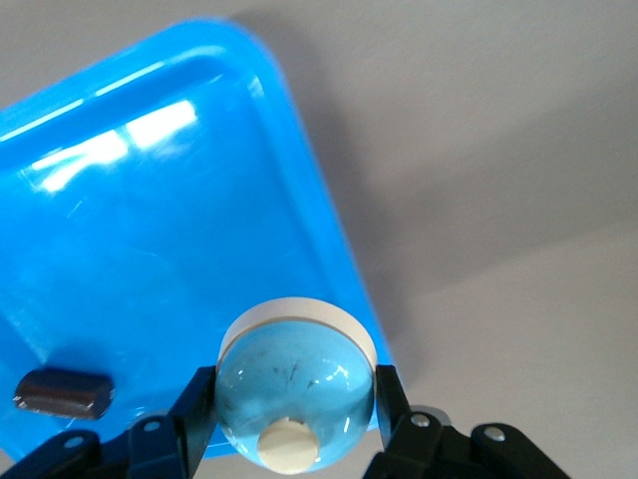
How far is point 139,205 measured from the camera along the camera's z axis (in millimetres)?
238

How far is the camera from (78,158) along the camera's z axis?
0.751 ft

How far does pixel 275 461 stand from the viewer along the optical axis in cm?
12.1

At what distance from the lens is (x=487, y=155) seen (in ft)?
0.681

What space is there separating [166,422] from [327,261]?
0.116 m

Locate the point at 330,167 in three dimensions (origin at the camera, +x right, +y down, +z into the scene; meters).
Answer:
(0.005, -0.042, 0.219)

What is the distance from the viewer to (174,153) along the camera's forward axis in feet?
0.727

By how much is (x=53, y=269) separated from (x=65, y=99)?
137mm

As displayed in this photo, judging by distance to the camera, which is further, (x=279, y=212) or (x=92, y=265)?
(x=92, y=265)

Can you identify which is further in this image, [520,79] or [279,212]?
[279,212]

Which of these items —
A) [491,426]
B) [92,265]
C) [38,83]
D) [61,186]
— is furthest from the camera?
[92,265]

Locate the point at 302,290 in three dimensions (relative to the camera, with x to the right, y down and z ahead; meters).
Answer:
(-0.012, 0.033, 0.254)

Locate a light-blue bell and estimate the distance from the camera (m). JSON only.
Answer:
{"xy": [295, 378], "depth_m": 0.123}

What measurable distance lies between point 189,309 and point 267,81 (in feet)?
0.554

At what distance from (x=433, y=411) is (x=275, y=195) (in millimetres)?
203

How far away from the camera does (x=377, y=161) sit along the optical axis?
8.46 inches

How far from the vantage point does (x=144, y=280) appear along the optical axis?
26.3cm

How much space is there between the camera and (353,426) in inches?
5.09
